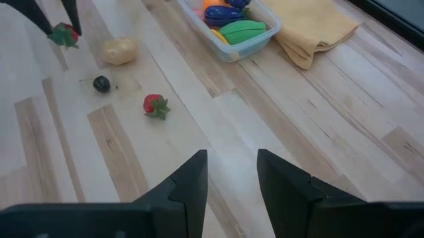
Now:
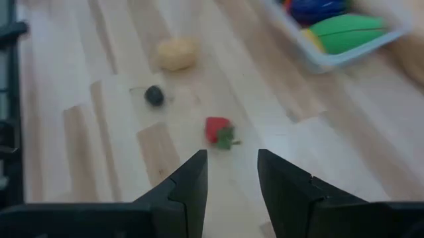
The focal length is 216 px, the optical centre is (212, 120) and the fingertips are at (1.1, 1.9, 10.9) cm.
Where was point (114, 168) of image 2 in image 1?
[67, 144]
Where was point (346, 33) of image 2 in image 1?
[242, 31]
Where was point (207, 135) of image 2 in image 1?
[145, 109]
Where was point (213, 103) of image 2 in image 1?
[151, 87]
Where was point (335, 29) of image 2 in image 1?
[235, 29]
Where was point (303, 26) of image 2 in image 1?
[214, 28]
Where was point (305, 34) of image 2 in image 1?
[214, 32]
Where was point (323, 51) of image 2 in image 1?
[227, 43]
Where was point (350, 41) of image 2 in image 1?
[245, 36]
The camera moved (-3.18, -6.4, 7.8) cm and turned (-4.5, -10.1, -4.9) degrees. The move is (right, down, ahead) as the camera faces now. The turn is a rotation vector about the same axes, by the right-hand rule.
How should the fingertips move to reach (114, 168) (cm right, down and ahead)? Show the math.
Same point in image 1: (67, 144)
Lens distortion: small
With the camera's turn undone = (67, 144) rotated by (4.5, 10.1, 4.9) degrees = (117, 116)
Disparity in y = 116 - 168 = -52 px
Pixels from centre = 116 - 120 = -4 px
Depth = (focal length * move down - pixels from centre * move ahead) / disparity = (216 * (-6.4) - (-4) * 7.8) / (-52) = (-1382.4 - (-31.2)) / (-52) = -1351.2 / (-52) = 26.0 cm
Right of the camera ~ -11.9 cm
Down from the camera ~ 5.9 cm
Offset = (right, down, depth) - fingertips = (-11.9, 5.9, 26.0) - (1.1, 1.9, 10.9) = (-13.0, 4.0, 15.1) cm
Between the fingers? no
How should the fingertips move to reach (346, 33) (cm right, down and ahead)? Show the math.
Same point in image 1: (242, 31)
Lens distortion: small
With the camera's turn undone = (242, 31) rotated by (4.5, 10.1, 4.9) degrees = (293, 11)
Disparity in x = 293 - 346 = -53 px
Pixels from centre = 293 - 212 = 81 px
Depth = (focal length * move right - pixels from centre * move ahead) / disparity = (216 * (-3.18) - 81 * 7.8) / (-53) = (-686.88 - 631.8) / (-53) = -1318.68 / (-53) = 24.9 cm
Right of the camera ~ 15.6 cm
Down from the camera ~ -10.2 cm
Offset = (right, down, depth) - fingertips = (15.6, -10.2, 24.9) - (1.1, 1.9, 10.9) = (14.5, -12.1, 14.0) cm
Between the fingers? no
